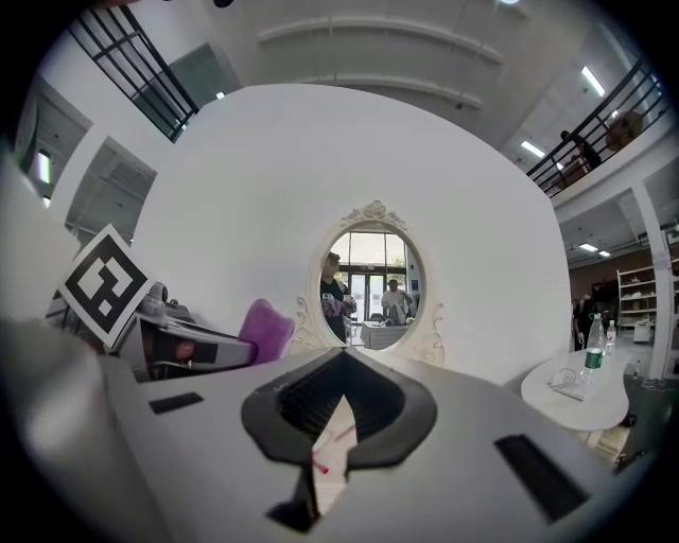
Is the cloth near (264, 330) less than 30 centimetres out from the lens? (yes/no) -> Yes
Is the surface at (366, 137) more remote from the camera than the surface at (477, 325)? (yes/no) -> Yes
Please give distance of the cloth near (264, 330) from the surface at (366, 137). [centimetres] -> 102.6 centimetres
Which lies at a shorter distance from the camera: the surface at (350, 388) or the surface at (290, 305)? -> The surface at (350, 388)
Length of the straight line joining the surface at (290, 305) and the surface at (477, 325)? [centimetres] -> 82.7 centimetres
